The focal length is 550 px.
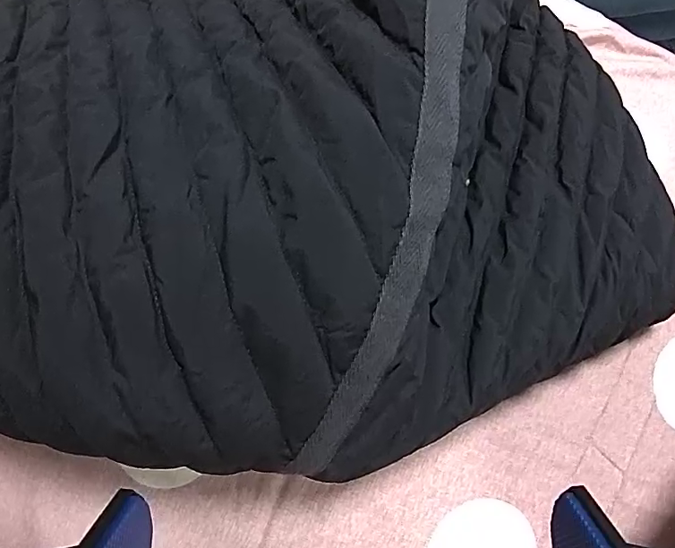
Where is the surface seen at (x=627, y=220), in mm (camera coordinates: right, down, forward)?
(164, -35, 286)

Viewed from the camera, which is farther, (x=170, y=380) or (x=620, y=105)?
(x=620, y=105)

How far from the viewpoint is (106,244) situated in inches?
7.05

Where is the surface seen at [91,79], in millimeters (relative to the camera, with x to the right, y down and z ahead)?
(-99, -82, 201)

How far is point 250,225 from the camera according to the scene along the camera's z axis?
0.596ft

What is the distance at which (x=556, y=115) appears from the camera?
0.293 m

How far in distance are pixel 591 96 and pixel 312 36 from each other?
186 mm

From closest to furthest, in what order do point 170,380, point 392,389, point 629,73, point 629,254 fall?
point 170,380
point 392,389
point 629,254
point 629,73

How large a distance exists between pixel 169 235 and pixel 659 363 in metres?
0.326

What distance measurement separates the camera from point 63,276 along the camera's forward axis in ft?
0.577

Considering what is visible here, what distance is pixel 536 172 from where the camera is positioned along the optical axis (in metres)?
0.282

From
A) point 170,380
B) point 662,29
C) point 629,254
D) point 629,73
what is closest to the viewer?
point 170,380

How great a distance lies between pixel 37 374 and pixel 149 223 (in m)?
0.068

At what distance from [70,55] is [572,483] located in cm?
36.8

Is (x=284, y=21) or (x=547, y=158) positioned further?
(x=547, y=158)

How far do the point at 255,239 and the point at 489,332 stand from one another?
0.134 m

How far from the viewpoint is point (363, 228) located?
0.185m

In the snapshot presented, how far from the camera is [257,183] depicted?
18.5 cm

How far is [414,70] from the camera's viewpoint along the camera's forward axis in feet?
0.622

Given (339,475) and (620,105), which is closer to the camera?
(339,475)

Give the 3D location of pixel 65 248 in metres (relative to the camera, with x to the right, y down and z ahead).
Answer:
(-0.094, -0.011, 0.177)

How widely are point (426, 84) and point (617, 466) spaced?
0.899 ft

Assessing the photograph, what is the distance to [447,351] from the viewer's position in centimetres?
25.2
